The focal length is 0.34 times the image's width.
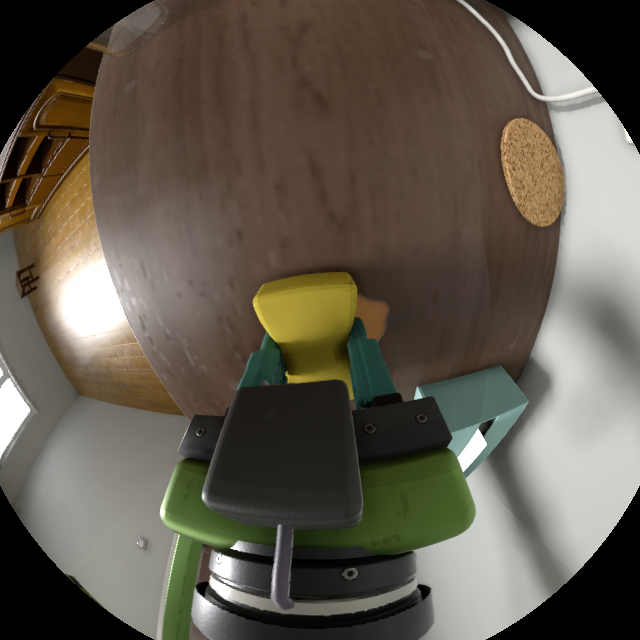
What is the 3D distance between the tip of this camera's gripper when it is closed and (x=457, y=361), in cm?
13.9

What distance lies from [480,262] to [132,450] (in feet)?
7.624

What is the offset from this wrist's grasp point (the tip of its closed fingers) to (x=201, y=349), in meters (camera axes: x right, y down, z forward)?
(-0.101, 0.012, 0.013)

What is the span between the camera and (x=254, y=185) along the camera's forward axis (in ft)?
0.366

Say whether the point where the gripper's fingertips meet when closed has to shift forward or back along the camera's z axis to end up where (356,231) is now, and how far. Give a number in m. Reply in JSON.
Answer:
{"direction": "back", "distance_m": 0.031}

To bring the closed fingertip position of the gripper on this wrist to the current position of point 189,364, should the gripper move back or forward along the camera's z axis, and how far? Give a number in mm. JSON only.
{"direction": "forward", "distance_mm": 22}

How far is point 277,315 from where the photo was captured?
0.122 m

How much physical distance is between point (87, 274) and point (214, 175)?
1.803m

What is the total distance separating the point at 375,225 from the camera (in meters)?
0.124

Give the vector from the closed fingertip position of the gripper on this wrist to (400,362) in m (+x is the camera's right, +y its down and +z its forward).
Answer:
(0.072, 0.023, 0.018)

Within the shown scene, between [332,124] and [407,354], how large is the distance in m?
0.179

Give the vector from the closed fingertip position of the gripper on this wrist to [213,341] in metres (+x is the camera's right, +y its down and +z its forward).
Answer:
(-0.086, 0.004, 0.008)

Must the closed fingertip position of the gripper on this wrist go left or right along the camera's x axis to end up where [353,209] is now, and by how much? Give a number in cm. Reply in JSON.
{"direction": "right", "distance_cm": 2.3}

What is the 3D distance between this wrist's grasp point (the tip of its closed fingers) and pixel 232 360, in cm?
7.8

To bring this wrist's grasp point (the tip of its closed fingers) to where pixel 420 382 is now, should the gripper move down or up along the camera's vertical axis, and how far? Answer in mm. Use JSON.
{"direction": "down", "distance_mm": 47}

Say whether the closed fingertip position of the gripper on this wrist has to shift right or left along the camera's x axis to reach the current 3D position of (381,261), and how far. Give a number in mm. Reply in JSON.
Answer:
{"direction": "right", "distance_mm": 43}

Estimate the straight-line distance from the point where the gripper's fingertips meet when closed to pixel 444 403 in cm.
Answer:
13.2

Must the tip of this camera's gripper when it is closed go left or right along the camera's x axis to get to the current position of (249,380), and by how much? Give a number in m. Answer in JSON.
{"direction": "left", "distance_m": 0.033}

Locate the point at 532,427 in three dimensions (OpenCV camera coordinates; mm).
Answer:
(280, 142, 161)

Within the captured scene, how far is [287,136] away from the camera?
0.317 ft
